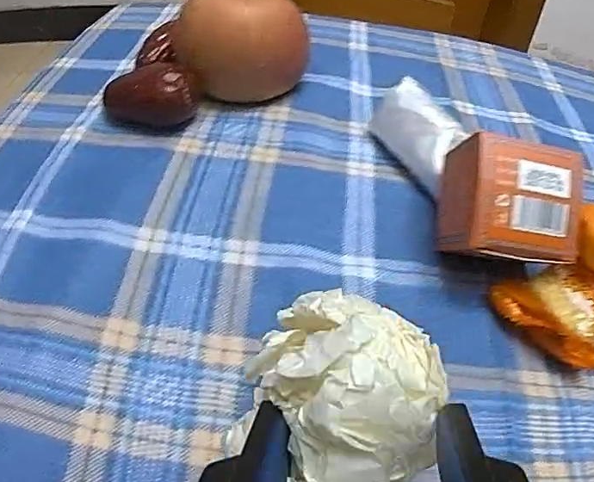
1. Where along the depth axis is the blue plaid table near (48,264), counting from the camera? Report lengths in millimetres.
The camera is 196 mm from the blue plaid table near (48,264).
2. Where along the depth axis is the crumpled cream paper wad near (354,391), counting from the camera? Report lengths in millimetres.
The camera is 102 mm from the crumpled cream paper wad near (354,391).
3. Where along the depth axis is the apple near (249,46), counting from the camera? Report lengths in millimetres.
The camera is 256 mm from the apple near (249,46).
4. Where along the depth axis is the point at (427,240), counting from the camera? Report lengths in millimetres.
The camera is 223 mm from the point at (427,240).
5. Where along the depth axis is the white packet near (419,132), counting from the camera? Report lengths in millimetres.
The camera is 242 mm from the white packet near (419,132).
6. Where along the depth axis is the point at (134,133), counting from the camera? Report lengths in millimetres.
The camera is 262 mm from the point at (134,133).
